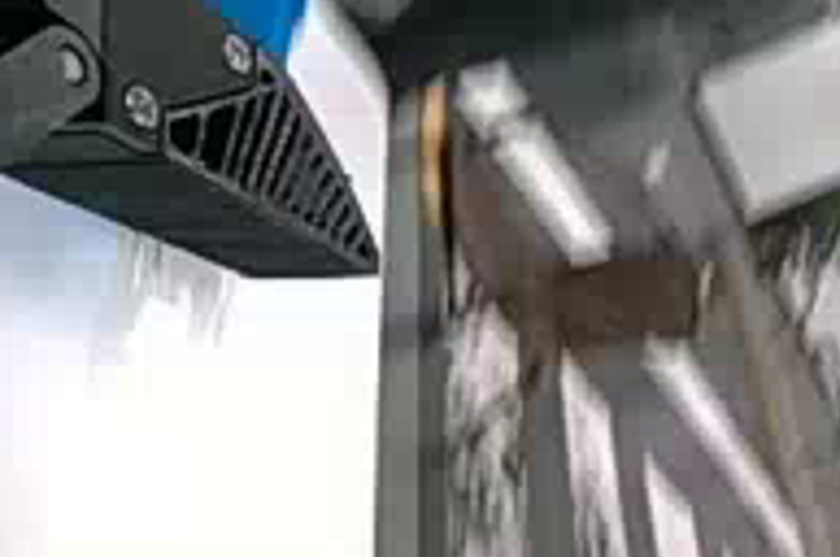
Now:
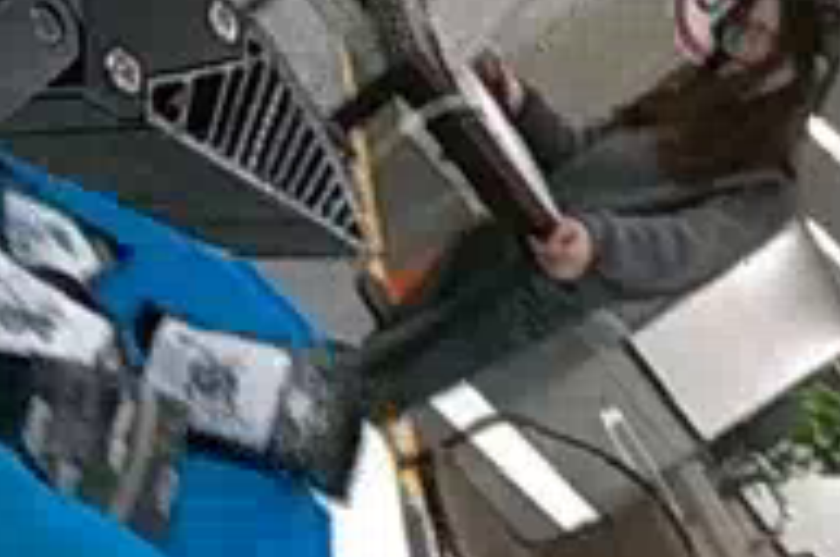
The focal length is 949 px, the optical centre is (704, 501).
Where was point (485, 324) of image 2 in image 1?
[522, 5]
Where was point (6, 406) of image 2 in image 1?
out of view
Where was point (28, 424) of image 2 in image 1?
out of view
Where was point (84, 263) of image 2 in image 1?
out of view
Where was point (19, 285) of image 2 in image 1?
out of view
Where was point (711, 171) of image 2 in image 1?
out of view
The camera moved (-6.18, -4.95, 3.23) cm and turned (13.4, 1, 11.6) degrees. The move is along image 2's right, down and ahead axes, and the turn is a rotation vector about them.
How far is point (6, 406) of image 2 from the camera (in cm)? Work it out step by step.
In image 1: out of view, so can't triangulate
Estimated depth ~ 41.2 cm
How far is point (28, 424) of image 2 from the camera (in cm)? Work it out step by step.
In image 1: out of view, so can't triangulate
Estimated depth ~ 40.2 cm
